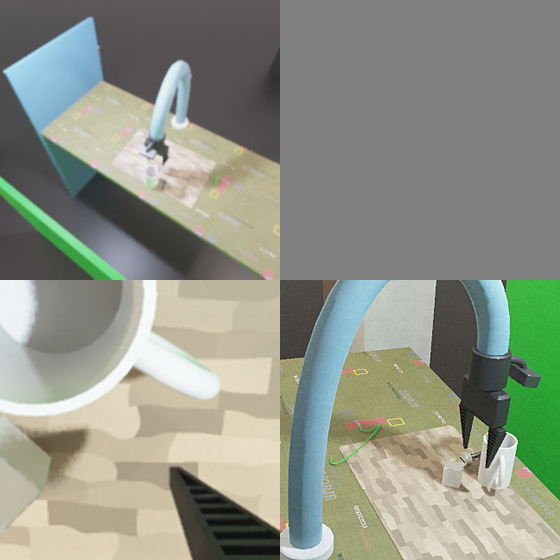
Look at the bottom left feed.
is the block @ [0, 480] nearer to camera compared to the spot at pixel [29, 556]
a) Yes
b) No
a)

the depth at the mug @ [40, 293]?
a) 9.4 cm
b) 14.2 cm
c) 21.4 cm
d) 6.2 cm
c)

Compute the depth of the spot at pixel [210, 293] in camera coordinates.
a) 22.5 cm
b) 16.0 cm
a)

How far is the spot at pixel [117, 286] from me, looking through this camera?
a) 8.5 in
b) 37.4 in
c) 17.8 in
a)

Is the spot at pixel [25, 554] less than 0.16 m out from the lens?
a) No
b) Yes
a)

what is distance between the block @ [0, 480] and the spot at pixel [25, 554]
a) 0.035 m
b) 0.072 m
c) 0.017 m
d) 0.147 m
b)

